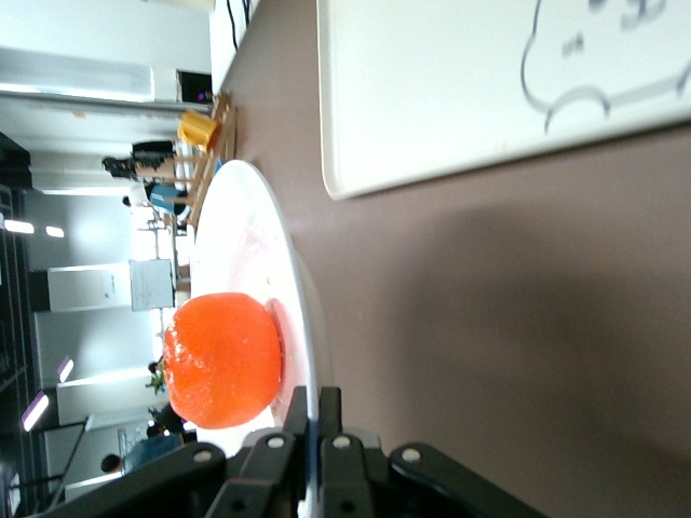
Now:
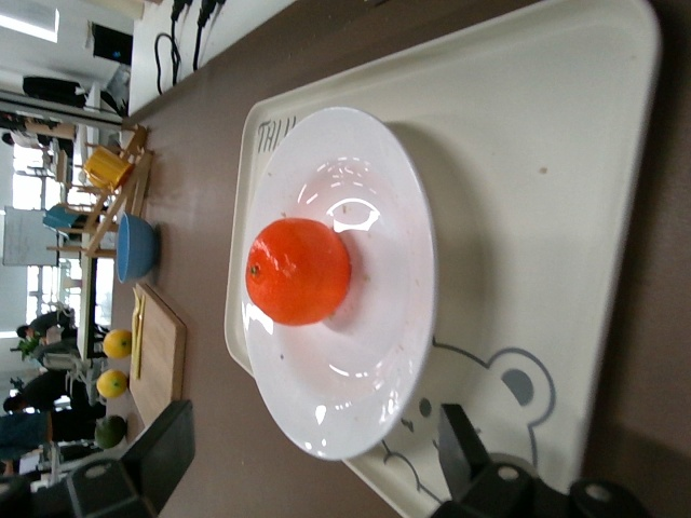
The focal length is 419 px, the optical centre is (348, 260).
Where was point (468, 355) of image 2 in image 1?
out of view
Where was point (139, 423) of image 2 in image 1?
hidden
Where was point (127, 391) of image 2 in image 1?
hidden
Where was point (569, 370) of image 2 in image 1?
out of view
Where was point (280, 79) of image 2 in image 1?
out of view
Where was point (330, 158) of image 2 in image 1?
out of view
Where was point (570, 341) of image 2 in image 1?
out of view
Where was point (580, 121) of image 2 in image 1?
out of view
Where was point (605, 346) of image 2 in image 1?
out of view
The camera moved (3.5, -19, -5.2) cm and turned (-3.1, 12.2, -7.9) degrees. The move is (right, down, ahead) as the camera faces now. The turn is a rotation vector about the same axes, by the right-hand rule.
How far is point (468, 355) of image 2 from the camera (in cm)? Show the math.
In image 1: out of view, so can't triangulate
Depth by eye ≈ 21.4 cm
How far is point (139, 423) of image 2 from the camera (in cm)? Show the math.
In image 1: hidden, so can't triangulate
Depth by eye ≈ 85.6 cm
